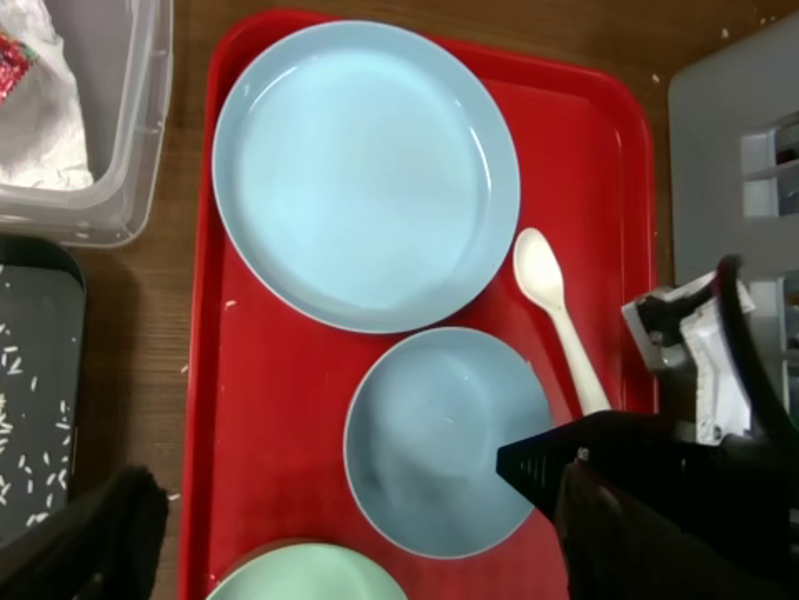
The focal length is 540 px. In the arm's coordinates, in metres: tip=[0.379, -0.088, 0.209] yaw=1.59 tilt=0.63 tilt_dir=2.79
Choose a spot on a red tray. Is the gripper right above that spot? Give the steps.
Red tray: pixel (278, 367)
Where the gripper would land: (261, 405)
Gap right in the image ≈ 0.008 m
Gap up in the image ≈ 0.022 m
Image right, in the arm's axes = (cos(yaw), sin(yaw)) = (cos(1.59), sin(1.59)) = (-0.019, 1.000)
Image up, in the arm's axes = (-sin(yaw), cos(yaw)) = (-1.000, -0.019)
Move = gap right × image right + gap up × image up = 0.008 × (-0.019, 1.000) + 0.022 × (-1.000, -0.019) = (-0.022, 0.008) m
Target = tip + move = (0.379, -0.088) + (-0.022, 0.008) = (0.357, -0.080) m
Distance to move = √((-0.022)² + 0.008²) = 0.023 m
Lined up (within 0.02 m)? 0.023 ≥ 0.02, so no
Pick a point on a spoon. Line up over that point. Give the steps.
Spoon: pixel (536, 269)
Where the gripper would land: (261, 405)
Gap right in the image ≈ 0.170 m
Gap up in the image ≈ 0.087 m
Image right, in the arm's axes = (cos(yaw), sin(yaw)) = (cos(1.59), sin(1.59)) = (-0.019, 1.000)
Image up, in the arm's axes = (-sin(yaw), cos(yaw)) = (-1.000, -0.019)
Move = gap right × image right + gap up × image up = 0.170 × (-0.019, 1.000) + 0.087 × (-1.000, -0.019) = (-0.090, 0.168) m
Target = tip + move = (0.379, -0.088) + (-0.090, 0.168) = (0.289, 0.080) m
Distance to move = √((-0.090)² + 0.168²) = 0.191 m
Lined up already (within 0.02 m)? 0.191 ≥ 0.02, so no
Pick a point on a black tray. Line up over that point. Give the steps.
Black tray: pixel (37, 299)
Where the gripper would land: (261, 405)
Gap right in the image ≈ -0.117 m
Gap up in the image ≈ 0.055 m
Image right, in the arm's axes = (cos(yaw), sin(yaw)) = (cos(1.59), sin(1.59)) = (-0.019, 1.000)
Image up, in the arm's axes = (-sin(yaw), cos(yaw)) = (-1.000, -0.019)
Move = gap right × image right + gap up × image up = -0.117 × (-0.019, 1.000) + 0.055 × (-1.000, -0.019) = (-0.053, -0.118) m
Target = tip + move = (0.379, -0.088) + (-0.053, -0.118) = (0.326, -0.206) m
Distance to move = √((-0.053)² + (-0.118)²) = 0.129 m
Lined up already (within 0.02 m)? 0.129 ≥ 0.02, so no
